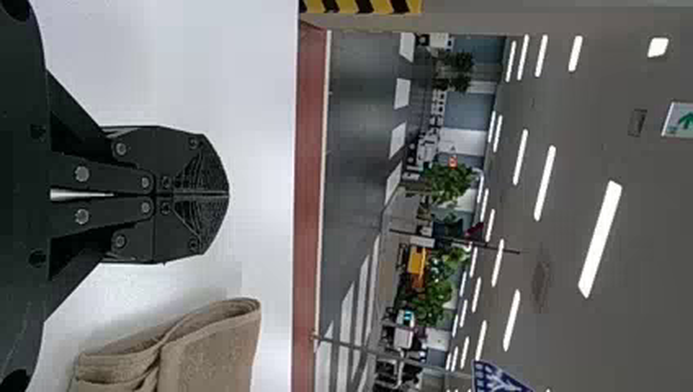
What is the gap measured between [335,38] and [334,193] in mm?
1522

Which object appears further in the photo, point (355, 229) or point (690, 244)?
point (355, 229)

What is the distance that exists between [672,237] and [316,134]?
9.233 feet

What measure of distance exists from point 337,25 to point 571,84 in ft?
15.099

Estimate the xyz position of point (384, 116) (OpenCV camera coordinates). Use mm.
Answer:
(614, -1251, 5699)

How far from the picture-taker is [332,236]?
389.7 cm

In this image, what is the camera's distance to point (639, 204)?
3.050 m

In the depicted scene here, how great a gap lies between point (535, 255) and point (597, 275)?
2.326 meters

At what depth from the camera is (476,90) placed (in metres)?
12.870

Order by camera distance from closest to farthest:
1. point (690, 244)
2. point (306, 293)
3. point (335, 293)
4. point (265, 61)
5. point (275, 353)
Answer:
1. point (265, 61)
2. point (275, 353)
3. point (690, 244)
4. point (306, 293)
5. point (335, 293)

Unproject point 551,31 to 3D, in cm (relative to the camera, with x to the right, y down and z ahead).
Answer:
(124.4, -98.9, 212.8)

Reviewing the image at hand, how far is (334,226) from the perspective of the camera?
12.905 feet

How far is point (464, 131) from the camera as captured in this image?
13190 mm

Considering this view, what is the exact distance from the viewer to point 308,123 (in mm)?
2863

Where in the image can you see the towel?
[208, 350]

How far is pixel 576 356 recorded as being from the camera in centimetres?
381.3

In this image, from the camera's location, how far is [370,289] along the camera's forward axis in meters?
6.433

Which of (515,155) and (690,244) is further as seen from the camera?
(515,155)
